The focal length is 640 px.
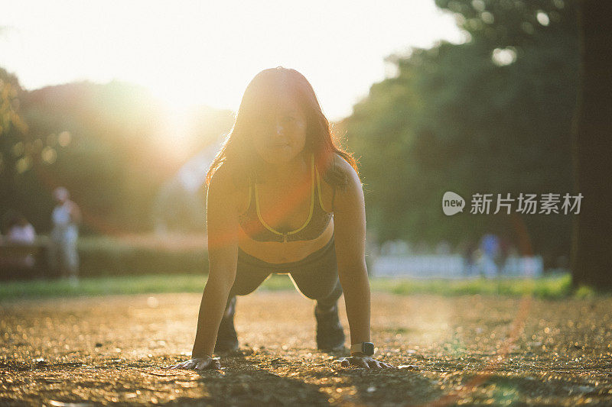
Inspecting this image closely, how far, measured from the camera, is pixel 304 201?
308cm

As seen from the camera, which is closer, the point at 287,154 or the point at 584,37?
the point at 287,154

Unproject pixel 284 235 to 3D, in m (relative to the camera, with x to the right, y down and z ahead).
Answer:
(-0.11, 0.16, 3.23)

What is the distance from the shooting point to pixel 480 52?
86.9ft

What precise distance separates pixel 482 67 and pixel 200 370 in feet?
80.1

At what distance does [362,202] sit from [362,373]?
30.5 inches

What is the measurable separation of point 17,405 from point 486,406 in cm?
159

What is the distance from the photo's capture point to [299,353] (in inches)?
152

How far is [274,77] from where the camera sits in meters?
2.92

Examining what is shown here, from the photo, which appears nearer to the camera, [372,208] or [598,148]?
[598,148]

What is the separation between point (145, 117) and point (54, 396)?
31.6 metres

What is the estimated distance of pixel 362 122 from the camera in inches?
1537

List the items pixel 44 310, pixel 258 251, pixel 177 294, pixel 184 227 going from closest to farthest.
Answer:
1. pixel 258 251
2. pixel 44 310
3. pixel 177 294
4. pixel 184 227

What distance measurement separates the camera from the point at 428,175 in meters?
28.0

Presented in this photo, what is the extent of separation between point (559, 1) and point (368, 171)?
38.5 ft

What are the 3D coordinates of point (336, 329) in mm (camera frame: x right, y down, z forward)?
(195, 794, 4012)

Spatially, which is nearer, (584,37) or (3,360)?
(3,360)

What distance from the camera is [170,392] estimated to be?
2.32 meters

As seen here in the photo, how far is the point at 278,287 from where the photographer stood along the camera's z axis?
13227 mm

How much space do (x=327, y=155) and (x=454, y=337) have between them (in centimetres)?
250

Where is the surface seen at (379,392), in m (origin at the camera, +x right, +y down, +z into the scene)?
(0.27, 0.69, 2.31)

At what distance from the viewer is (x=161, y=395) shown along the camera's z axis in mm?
2271

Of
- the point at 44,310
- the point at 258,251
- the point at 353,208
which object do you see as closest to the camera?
the point at 353,208
